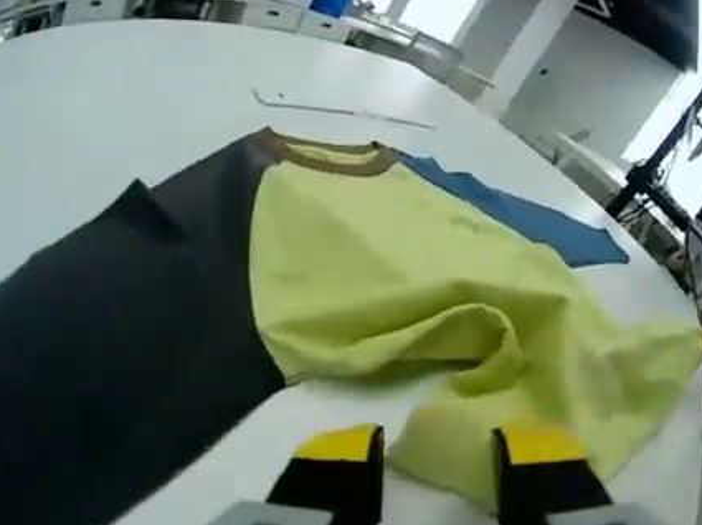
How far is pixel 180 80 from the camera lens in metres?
0.347

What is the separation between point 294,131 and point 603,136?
16.200ft

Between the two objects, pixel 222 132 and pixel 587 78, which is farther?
pixel 587 78

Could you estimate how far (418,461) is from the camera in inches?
4.81

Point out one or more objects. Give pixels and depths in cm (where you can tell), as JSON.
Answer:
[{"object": "white bench", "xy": [75, 109]}, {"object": "yellow garment", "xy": [436, 307], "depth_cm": 17.1}]

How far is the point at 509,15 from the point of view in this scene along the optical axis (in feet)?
10.587

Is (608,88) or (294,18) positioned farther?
(608,88)

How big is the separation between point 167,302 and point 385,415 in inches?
4.42

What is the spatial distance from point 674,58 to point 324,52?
5044 mm

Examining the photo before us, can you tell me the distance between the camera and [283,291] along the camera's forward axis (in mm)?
167

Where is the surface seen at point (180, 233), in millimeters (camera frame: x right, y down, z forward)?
(-97, -17, 178)

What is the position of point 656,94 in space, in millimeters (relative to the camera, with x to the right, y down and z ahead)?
(3803, -2369, 2836)

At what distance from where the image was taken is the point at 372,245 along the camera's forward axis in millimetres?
219

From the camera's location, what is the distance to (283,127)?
1.071 ft

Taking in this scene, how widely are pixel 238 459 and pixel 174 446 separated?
0.026 metres

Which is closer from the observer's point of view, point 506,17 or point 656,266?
point 656,266

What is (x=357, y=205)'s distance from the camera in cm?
25.2

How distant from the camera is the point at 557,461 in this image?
6.9 centimetres
